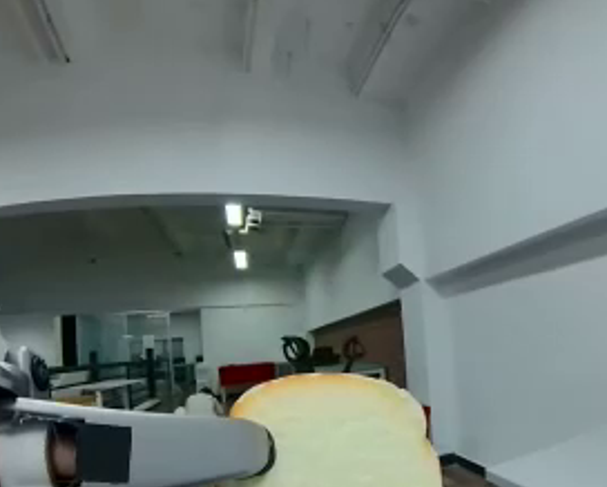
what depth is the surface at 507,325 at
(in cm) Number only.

157

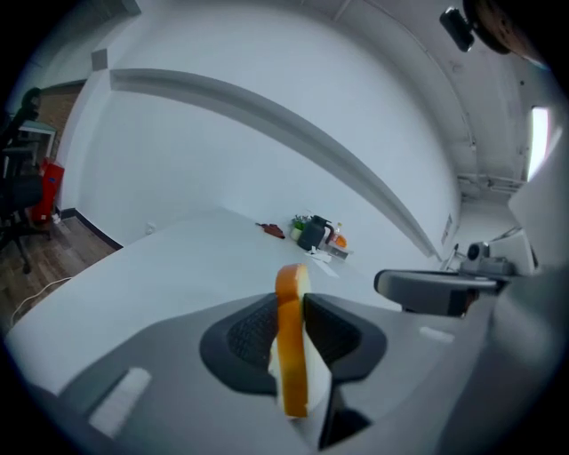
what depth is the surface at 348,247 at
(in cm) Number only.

114

